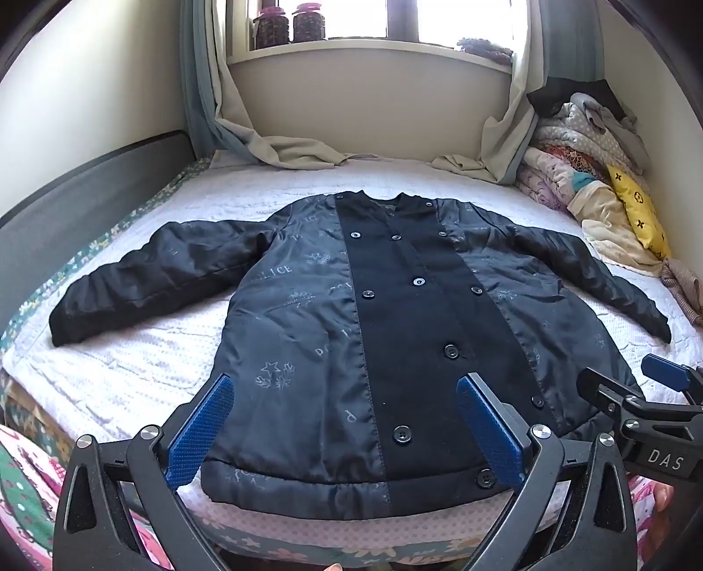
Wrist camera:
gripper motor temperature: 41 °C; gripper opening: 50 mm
Question: Camera distance of the dark navy buttoned jacket at pixel (x=374, y=334)?
Answer: 25.7 cm.

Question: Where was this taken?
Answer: It was taken indoors, over a bed with a white cover beside a window.

Question: How far does the white quilted bed cover at pixel (x=132, y=369) lie from the point of view of this shot?
Answer: 23.1 cm.

Question: which is deeper the spot at (x=267, y=314) or the spot at (x=330, y=530)
Answer: The spot at (x=267, y=314).

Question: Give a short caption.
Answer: Gripper jaws with blue pads reach toward a dark jacket spread out beneath a curtained window.

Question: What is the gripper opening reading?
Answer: 50 mm

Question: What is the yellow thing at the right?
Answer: It looks like a yellow cushion or folded cloth with dark markings, resting against a pile of fabrics.

